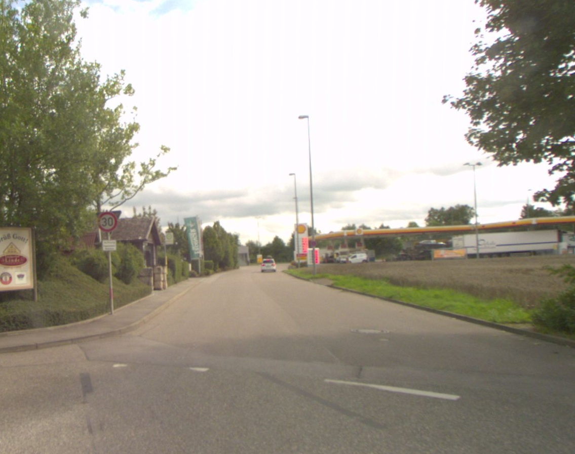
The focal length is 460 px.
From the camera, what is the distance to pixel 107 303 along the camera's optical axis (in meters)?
12.4

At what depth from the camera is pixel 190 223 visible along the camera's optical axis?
49805mm

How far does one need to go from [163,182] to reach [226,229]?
3769cm

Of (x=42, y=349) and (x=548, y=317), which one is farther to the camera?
(x=548, y=317)

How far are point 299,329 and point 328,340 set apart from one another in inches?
59.8

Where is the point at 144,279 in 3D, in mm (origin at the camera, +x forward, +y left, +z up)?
(19930, 6508, -2312)

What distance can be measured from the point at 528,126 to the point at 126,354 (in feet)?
27.2

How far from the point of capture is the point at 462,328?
1271 cm

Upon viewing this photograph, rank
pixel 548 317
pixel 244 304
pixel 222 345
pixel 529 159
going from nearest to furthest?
pixel 222 345 → pixel 548 317 → pixel 529 159 → pixel 244 304

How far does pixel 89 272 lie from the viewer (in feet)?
45.5

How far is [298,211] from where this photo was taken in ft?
200

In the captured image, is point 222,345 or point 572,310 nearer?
point 222,345

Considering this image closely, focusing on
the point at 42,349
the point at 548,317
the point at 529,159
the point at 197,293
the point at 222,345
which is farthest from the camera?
the point at 197,293

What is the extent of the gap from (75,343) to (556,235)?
85079 millimetres

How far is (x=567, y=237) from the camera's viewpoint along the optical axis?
83248mm

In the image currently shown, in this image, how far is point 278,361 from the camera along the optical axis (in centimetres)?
818

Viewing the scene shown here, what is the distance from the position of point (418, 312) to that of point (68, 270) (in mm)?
10888

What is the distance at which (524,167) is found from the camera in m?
12.0

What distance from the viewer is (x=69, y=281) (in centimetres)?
1206

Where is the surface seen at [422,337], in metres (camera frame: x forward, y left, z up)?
(11.32, -2.72, -2.46)

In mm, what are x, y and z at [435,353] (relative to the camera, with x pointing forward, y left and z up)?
(9533, -2507, -2356)

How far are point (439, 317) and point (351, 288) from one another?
10.4 metres
